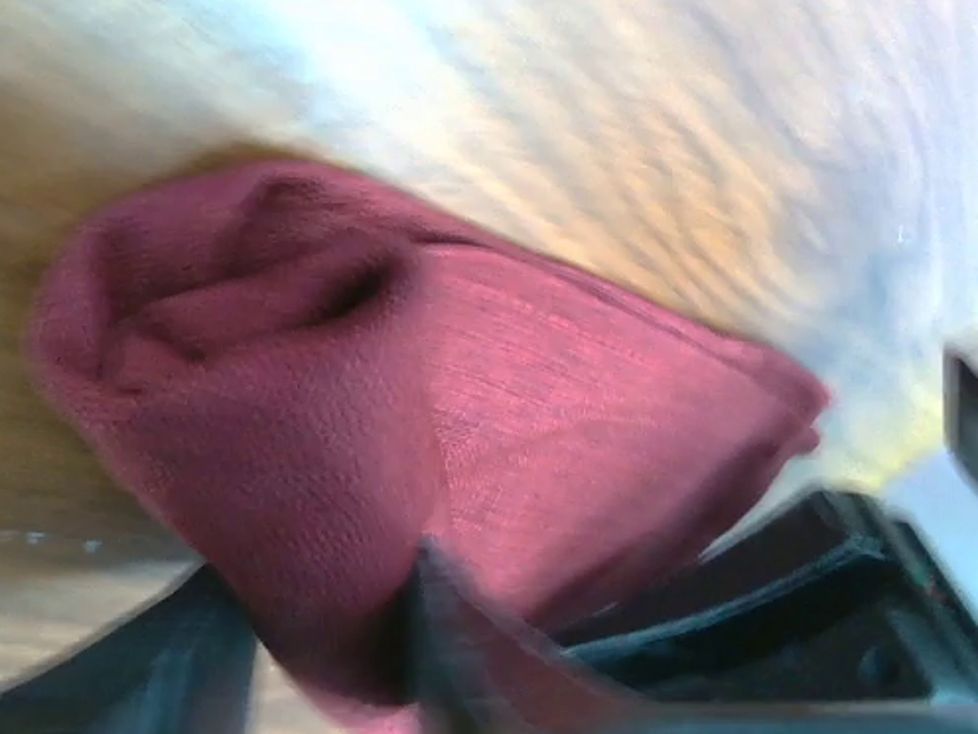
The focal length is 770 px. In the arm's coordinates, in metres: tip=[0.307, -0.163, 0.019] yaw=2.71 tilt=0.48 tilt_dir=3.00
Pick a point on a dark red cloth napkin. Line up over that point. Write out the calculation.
Dark red cloth napkin: at (326, 373)
Where the gripper would land: (315, 516)
Error right in the picture ≈ -0.006 m
Error up in the picture ≈ 0.052 m
Picture right, in the arm's axes = (cos(yaw), sin(yaw)) = (cos(2.71), sin(2.71)) = (-0.908, 0.418)
Picture up, in the arm's axes = (-sin(yaw), cos(yaw)) = (-0.418, -0.908)
Move = error right × picture right + error up × picture up = -0.006 × (-0.908, 0.418) + 0.052 × (-0.418, -0.908) = (-0.016, -0.050) m
New position = tip + move = (0.307, -0.163) + (-0.016, -0.050) = (0.291, -0.213) m
Distance to move = √((-0.016)² + (-0.050)²) = 0.052 m
Lined up before moving (within 0.02 m)? 0.052 ≥ 0.02, so no
